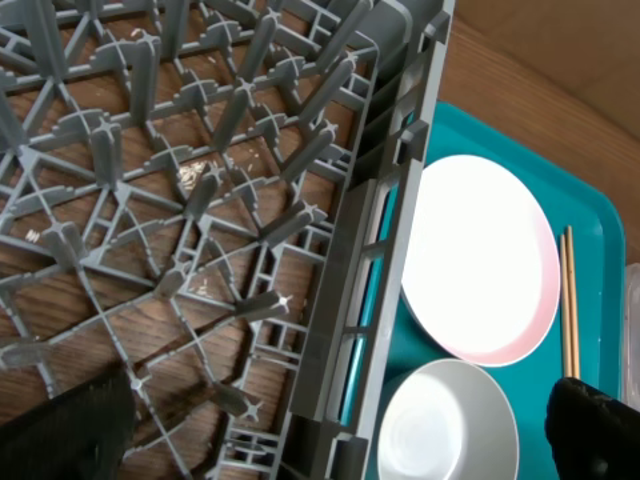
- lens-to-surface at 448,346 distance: 13.6 inches
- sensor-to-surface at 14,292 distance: 9.8 inches
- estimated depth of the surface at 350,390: 9.5 inches
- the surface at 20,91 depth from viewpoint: 10.5 inches
